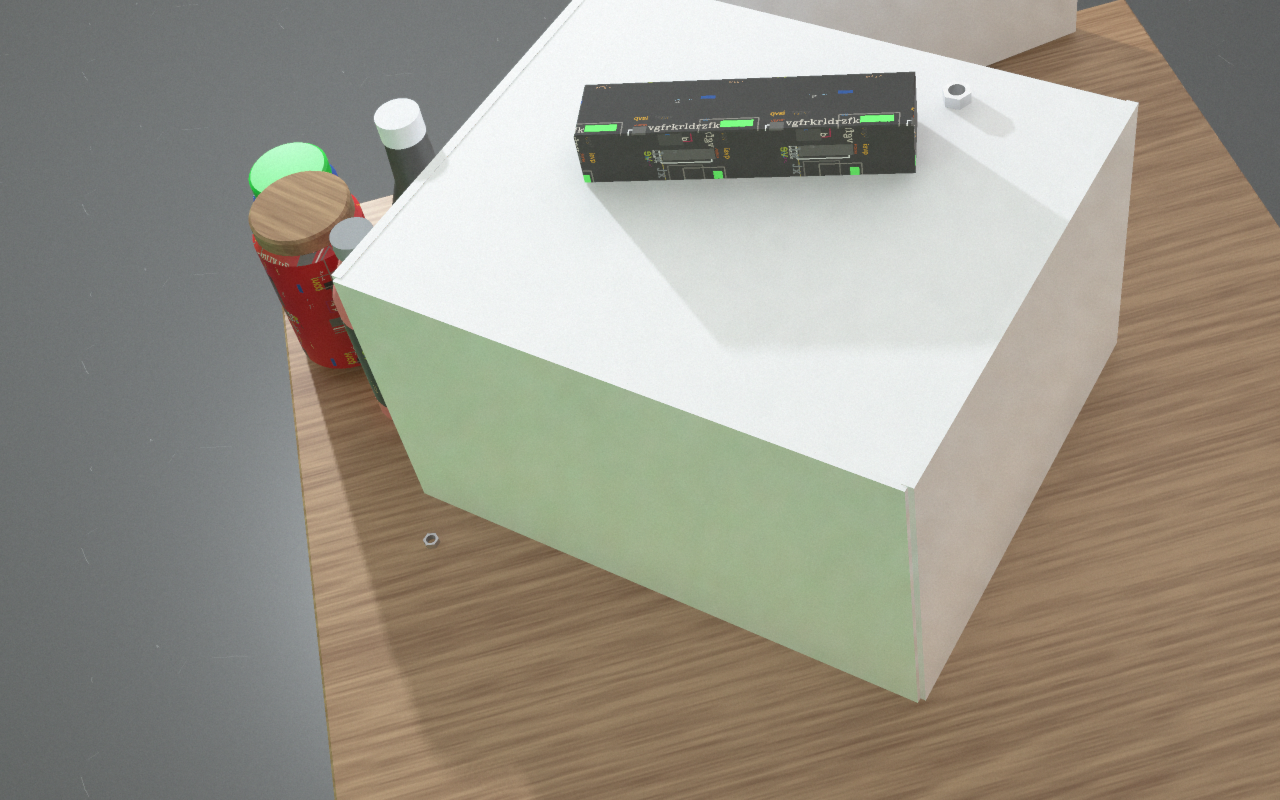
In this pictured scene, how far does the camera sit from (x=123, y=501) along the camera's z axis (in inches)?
83.48

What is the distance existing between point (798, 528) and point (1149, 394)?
1.092 ft

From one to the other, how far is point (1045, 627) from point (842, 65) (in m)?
0.37

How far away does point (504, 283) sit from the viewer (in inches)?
39.29

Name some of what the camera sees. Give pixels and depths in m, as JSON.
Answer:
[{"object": "jar", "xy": [306, 258], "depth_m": 1.182}]

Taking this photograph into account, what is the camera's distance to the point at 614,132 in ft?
3.31

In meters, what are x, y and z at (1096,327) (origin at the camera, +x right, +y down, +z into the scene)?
(0.298, -0.047, 1.106)

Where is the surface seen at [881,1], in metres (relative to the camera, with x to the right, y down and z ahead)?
(0.183, -0.302, 1.284)

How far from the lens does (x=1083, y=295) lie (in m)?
1.04

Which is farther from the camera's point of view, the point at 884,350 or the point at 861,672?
the point at 861,672

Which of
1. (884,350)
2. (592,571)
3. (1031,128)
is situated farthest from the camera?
(592,571)

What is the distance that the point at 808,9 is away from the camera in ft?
4.14

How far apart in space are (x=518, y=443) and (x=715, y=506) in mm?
145

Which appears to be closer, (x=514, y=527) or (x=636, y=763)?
(x=636, y=763)

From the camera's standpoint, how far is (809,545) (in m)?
0.95

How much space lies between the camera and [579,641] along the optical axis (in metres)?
1.09

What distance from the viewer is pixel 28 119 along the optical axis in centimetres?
264.7

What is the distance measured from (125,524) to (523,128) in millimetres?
1204
